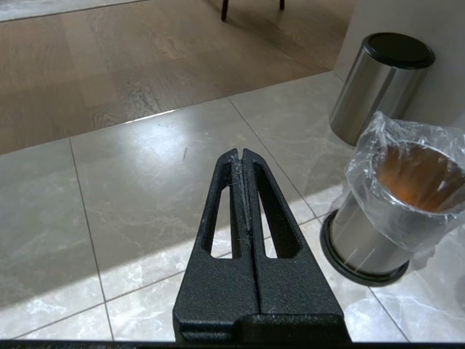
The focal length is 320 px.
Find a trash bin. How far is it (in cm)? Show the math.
Location: (394, 60)
Opposite edges: (350, 71), (406, 105)
Apparent size = √((406 - 350)² + (105 - 71)²) = 66 px
Real size ≈ 19.9 cm
Distance = focal length · real size / apparent size = 320 · 19.9 / 66 = 96.5 cm
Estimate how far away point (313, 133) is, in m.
1.160
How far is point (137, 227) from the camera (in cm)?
88.8
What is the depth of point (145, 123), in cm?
117.6
